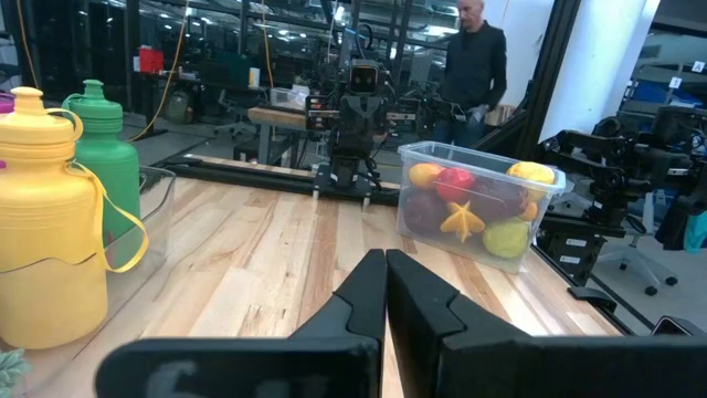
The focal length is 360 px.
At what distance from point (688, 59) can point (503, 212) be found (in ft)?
14.804

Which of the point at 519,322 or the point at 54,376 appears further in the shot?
the point at 519,322

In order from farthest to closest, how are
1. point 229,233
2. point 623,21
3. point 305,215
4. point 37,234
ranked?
point 623,21
point 305,215
point 229,233
point 37,234

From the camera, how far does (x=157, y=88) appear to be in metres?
4.365

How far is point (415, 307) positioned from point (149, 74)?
5.104m

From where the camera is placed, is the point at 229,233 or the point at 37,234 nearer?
the point at 37,234

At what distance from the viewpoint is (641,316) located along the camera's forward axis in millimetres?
2113

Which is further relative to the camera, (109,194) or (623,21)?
(623,21)

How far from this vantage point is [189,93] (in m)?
4.494

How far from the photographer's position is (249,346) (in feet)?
0.114

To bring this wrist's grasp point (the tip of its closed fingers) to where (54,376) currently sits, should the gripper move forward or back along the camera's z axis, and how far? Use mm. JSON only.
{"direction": "forward", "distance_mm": 158}

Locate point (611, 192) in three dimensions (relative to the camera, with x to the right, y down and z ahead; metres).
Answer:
(0.556, -0.022, 0.771)

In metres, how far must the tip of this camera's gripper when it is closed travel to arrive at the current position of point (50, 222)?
0.276

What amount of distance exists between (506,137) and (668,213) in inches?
82.41

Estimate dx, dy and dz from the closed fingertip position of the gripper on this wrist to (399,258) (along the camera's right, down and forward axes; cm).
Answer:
(0.2, -0.4, -1.2)

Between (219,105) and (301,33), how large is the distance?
139.2 centimetres

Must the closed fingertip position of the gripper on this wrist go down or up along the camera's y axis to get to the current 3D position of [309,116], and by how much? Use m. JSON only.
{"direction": "up", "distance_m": 0.155}

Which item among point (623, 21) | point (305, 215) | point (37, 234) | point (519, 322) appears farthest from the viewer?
point (623, 21)

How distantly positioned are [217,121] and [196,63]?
72.2 centimetres

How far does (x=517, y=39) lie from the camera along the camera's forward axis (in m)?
3.544

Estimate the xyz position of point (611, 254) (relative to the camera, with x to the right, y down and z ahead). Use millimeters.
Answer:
(1936, 394, 2686)

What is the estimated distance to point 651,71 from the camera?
3.514 meters

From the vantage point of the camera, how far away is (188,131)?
4.486 m

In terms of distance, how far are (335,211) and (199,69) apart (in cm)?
429.2

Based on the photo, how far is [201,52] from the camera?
13.874 feet

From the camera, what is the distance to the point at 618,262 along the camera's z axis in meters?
2.709

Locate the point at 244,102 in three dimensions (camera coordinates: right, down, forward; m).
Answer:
(-1.356, -1.224, 4.351)
